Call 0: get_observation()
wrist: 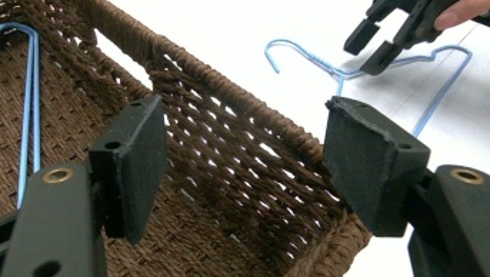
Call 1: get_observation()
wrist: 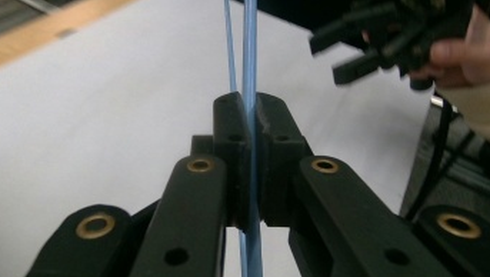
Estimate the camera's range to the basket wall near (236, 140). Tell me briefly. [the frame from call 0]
It's roughly 0.171 m from the lens.
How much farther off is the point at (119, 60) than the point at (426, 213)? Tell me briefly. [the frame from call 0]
Around 0.253 m, I think.
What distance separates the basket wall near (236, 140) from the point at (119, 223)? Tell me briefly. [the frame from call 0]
Best guess: 0.099 m.
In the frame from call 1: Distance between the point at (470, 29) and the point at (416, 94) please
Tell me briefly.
About 0.187 m, straight-line.
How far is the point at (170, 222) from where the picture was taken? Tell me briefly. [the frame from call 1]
That's 0.060 m.
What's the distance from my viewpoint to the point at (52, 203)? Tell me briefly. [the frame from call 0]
It's roughly 0.063 m from the lens.
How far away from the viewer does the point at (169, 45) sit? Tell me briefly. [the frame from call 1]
The depth is 0.464 m.
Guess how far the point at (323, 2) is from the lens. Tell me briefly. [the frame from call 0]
About 0.496 m.
